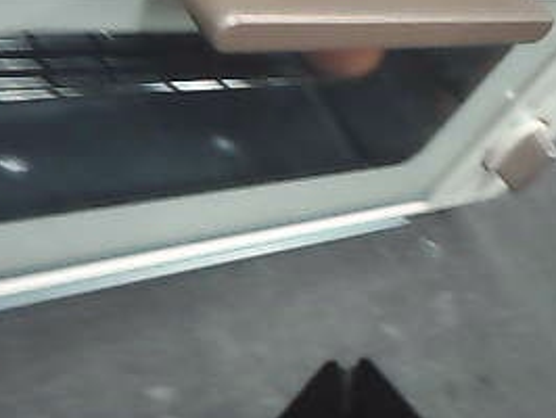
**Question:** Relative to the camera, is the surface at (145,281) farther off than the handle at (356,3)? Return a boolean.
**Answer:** True

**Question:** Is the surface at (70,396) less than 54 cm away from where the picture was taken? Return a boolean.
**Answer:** True

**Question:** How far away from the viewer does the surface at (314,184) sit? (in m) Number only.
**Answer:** 0.401

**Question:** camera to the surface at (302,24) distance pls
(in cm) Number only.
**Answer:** 23.5

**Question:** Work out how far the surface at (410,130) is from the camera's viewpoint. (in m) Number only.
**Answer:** 0.399

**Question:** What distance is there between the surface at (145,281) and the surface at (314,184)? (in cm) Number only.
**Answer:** 8.3

